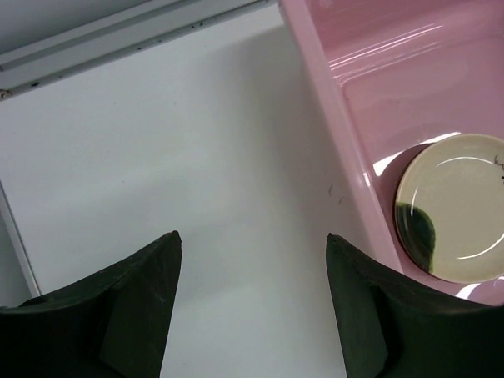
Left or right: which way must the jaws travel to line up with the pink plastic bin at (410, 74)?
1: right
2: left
1
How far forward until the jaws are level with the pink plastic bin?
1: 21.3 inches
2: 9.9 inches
2
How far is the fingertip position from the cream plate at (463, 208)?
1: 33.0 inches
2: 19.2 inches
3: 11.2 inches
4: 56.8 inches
3
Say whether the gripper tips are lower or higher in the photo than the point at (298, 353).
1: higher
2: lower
1
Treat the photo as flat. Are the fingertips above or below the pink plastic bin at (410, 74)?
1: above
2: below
2
